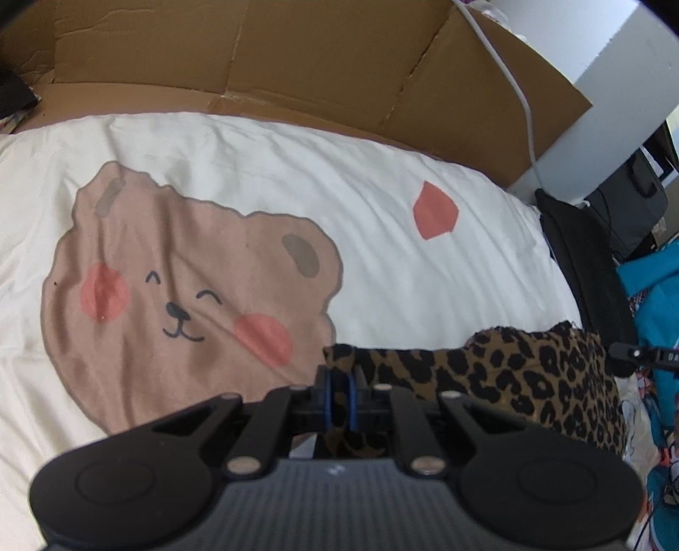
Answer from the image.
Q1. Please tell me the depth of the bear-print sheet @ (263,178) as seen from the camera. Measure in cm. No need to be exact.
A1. 24 cm.

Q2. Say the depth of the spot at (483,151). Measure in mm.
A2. 374 mm.

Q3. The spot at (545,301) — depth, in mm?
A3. 315 mm.

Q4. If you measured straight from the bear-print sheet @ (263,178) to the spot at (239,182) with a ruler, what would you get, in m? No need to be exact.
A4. 0.02 m.

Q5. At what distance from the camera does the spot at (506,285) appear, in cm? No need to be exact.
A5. 29 cm.

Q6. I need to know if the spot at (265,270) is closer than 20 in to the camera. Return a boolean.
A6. True

